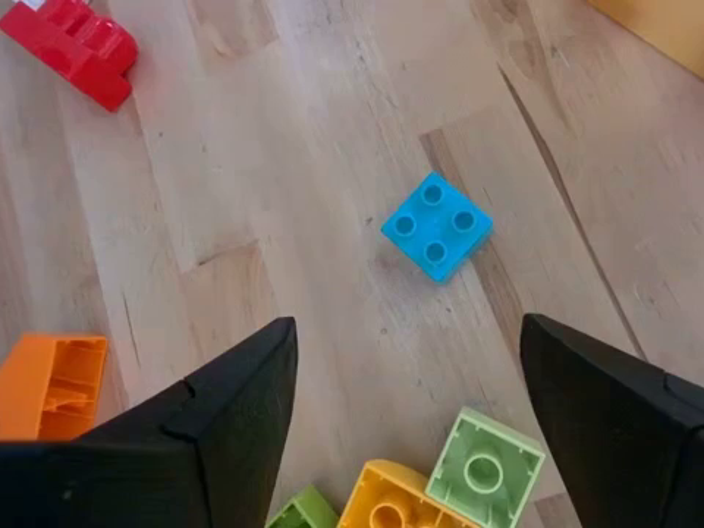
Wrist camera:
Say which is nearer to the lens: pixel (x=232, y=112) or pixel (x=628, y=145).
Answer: Pixel (x=628, y=145)
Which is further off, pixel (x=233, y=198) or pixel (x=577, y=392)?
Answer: Pixel (x=233, y=198)
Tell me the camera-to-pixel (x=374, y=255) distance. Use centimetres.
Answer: Around 21.1 cm
